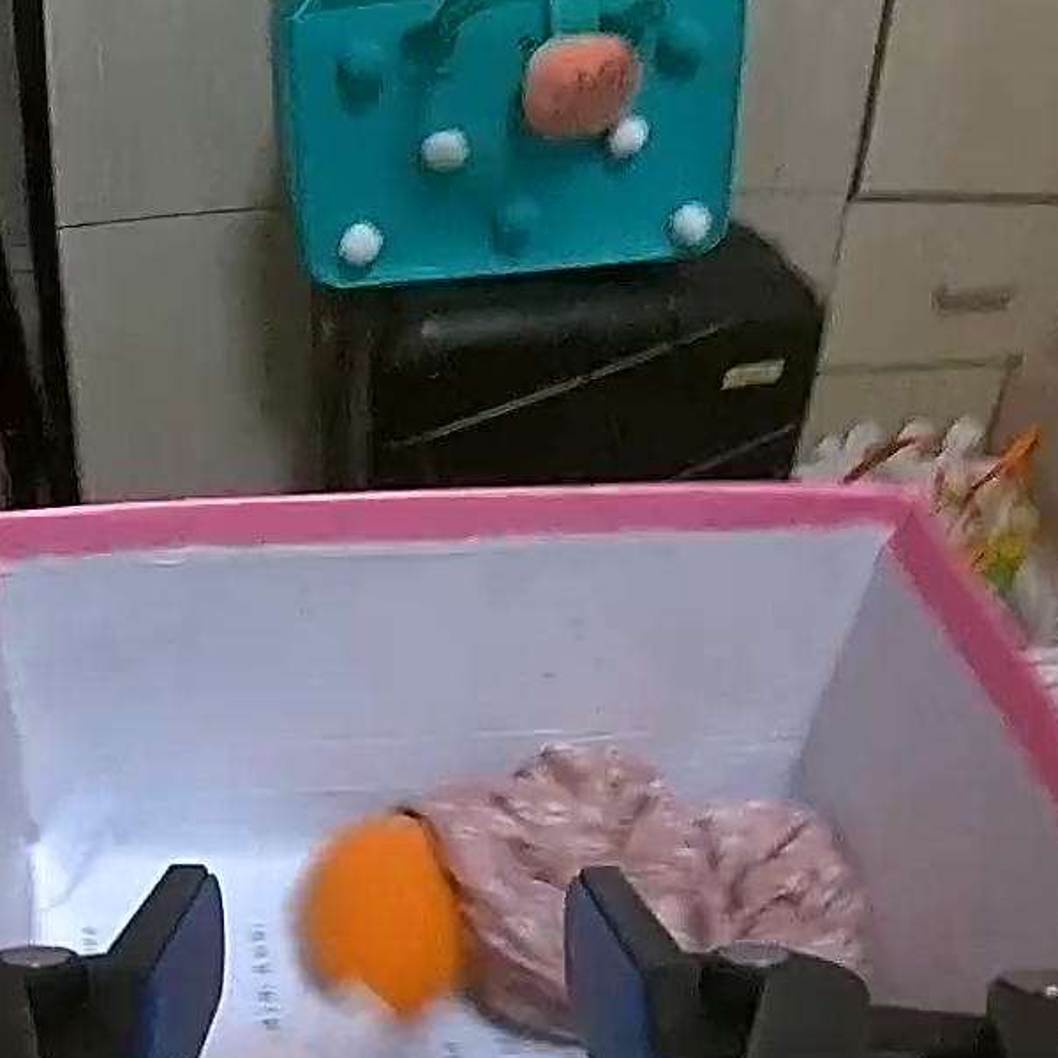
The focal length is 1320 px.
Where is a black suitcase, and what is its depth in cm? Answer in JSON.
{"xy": [566, 367], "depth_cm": 86.2}
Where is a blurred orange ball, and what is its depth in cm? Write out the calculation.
Pixel: (378, 935)
Edge pixels: (339, 831), (418, 1018)
Size in pixels = √((418 - 339)² + (1018 - 831)²) = 203 px
Real size ≈ 4.4 cm
Depth = focal length × real size / size in pixels = 1320 × 4.4 / 203 = 28.6 cm
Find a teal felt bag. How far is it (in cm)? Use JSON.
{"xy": [514, 120], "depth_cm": 78.5}
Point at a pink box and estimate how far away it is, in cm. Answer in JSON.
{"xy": [452, 521], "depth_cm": 27.0}
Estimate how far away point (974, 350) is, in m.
1.242
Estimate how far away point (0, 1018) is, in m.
0.099
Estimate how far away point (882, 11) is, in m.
0.977
